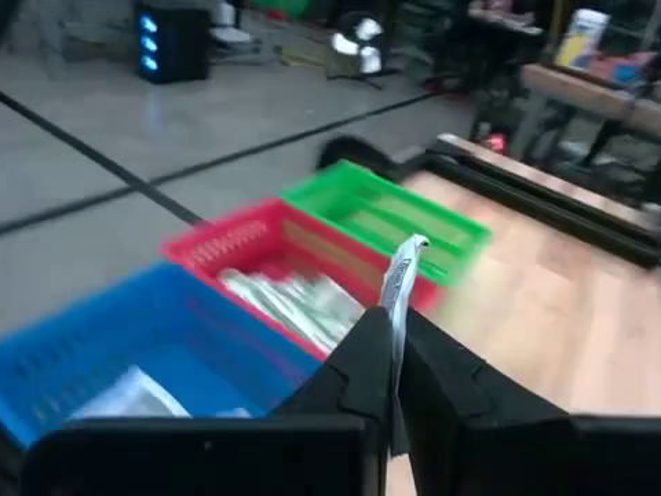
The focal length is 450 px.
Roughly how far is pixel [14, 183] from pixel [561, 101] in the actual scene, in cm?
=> 221.4
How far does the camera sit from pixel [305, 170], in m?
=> 2.560
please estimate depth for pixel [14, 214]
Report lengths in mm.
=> 1765
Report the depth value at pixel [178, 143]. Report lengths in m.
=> 2.528
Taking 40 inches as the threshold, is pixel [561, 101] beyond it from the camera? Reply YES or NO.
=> YES
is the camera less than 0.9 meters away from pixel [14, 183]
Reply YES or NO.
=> NO
